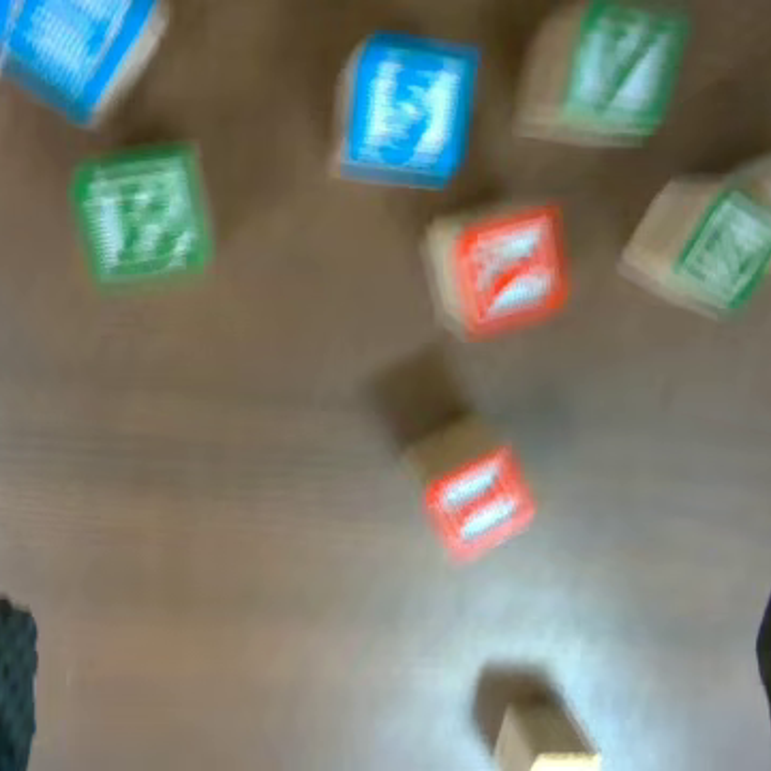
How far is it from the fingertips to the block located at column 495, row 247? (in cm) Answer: About 13.3 cm.
